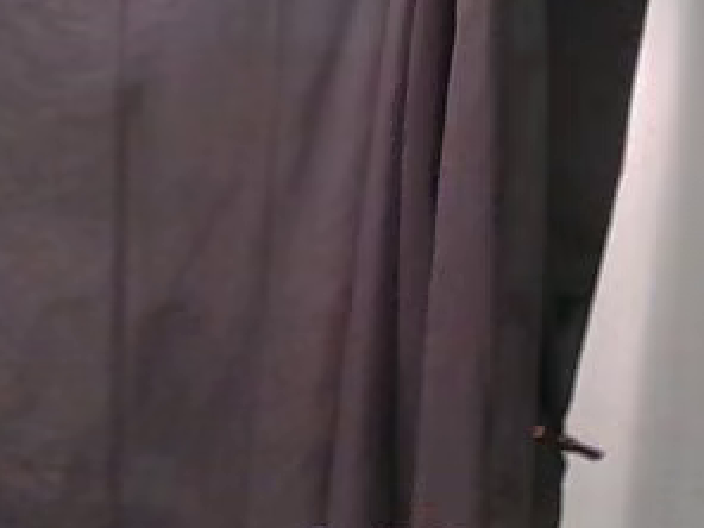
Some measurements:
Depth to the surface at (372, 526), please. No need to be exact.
It's about 106 centimeters away.
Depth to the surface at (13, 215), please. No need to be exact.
It's about 119 centimeters away.
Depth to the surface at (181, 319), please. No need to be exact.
It's about 120 centimeters away.
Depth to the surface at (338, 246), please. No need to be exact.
It's about 114 centimeters away.
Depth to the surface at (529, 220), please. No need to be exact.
It's about 95 centimeters away.
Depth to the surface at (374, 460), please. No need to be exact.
It's about 106 centimeters away.
